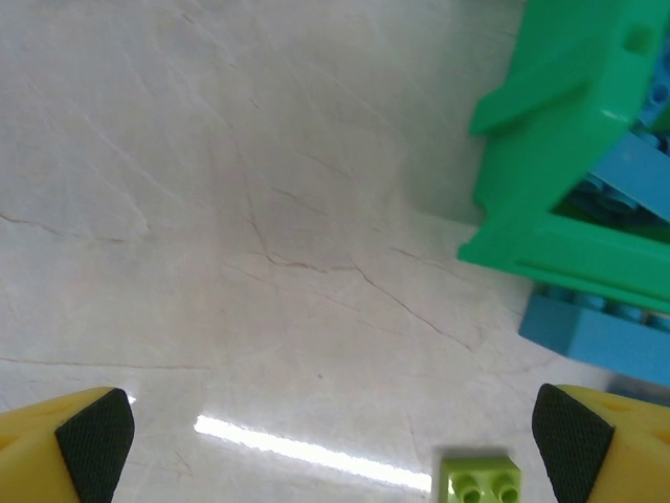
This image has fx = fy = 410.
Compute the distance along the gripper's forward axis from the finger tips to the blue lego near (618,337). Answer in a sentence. The fingertips would draw even with the blue lego near (618,337) after a forward move of 5.0 cm.
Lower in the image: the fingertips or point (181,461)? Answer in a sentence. In the image, point (181,461) appears lower than the fingertips.
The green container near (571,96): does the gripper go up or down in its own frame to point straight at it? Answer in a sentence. In the tool frame, pointing straight at the green container near (571,96) requires the gripper to move up.
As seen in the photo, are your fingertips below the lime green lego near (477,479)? No.
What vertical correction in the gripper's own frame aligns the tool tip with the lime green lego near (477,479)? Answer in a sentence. In the gripper frame, the vertical correction needed to align with the lime green lego near (477,479) is 8.4 cm down.
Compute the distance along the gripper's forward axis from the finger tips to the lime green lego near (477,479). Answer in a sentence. The fingertips would draw even with the lime green lego near (477,479) after a forward move of 4.1 cm.
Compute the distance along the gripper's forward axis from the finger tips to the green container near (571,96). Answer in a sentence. The fingertips would draw even with the green container near (571,96) after a forward move of 4.4 cm.
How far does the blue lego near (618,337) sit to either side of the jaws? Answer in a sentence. Measured left/right from the fingertips, the blue lego near (618,337) sits 10.3 cm right.
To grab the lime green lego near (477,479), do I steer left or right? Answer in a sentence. The lime green lego near (477,479) is positioned to the gripper's right.
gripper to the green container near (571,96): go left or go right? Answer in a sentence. Measured against the claw, the green container near (571,96) lies right.
